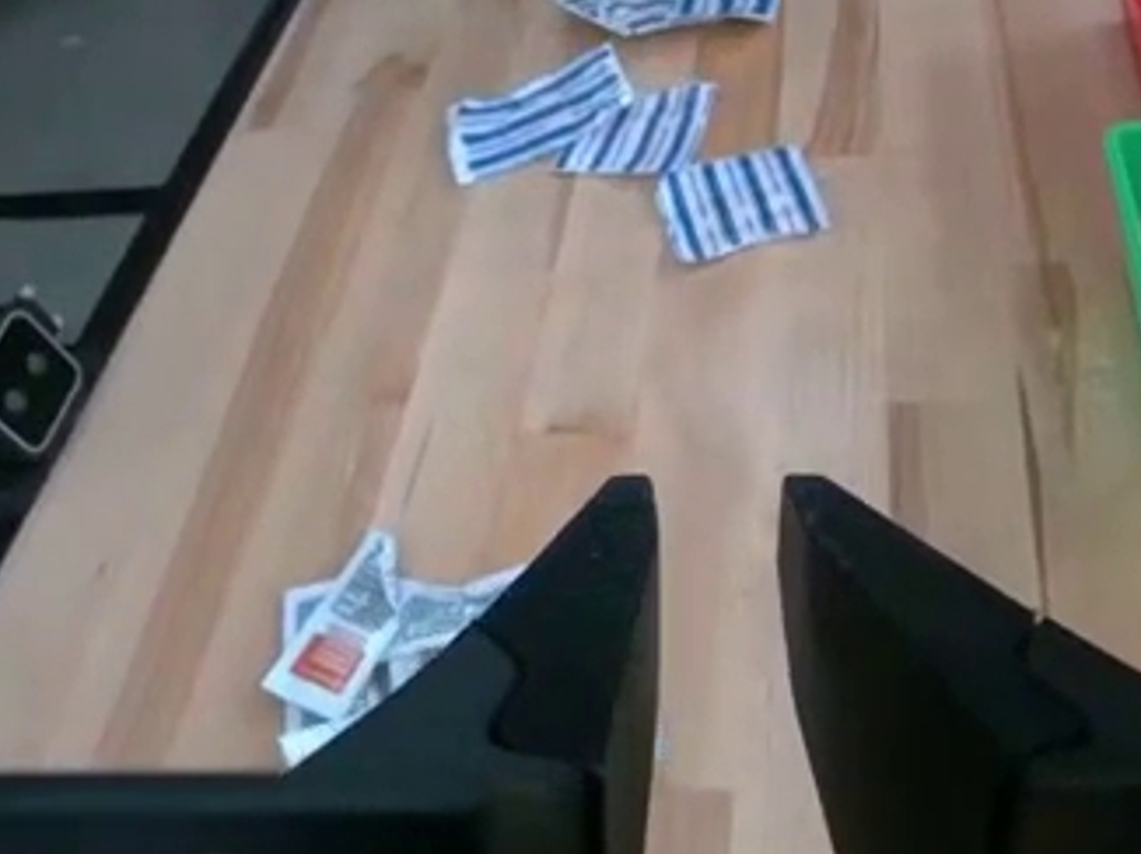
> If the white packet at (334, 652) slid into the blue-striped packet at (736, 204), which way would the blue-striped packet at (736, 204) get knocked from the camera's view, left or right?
right
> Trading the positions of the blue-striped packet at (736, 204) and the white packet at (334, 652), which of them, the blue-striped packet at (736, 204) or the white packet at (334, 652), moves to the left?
the blue-striped packet
